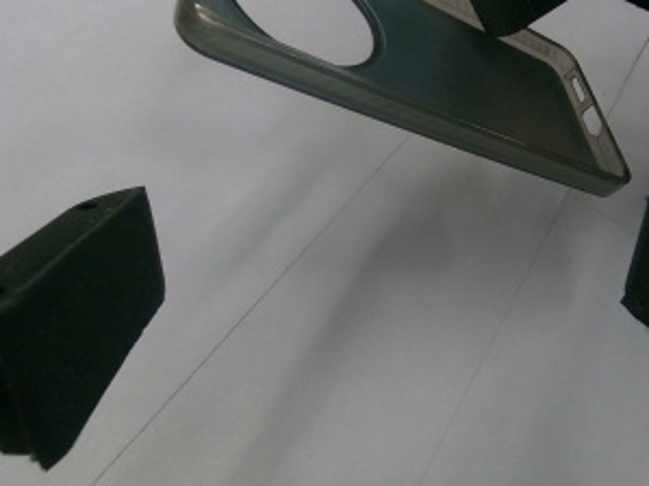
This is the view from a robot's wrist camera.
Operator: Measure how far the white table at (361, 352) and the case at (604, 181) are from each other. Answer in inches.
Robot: 4.5 inches
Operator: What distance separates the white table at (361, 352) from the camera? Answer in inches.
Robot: 7.7 inches
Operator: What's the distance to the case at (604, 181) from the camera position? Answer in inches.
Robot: 6.4 inches
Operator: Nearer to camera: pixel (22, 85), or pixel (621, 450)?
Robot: pixel (621, 450)
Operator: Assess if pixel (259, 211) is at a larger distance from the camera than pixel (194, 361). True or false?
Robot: true
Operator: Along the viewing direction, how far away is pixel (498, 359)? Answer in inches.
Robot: 7.9 inches
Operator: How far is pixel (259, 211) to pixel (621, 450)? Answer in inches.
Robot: 7.4 inches
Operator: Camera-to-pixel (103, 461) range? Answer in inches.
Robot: 6.5 inches
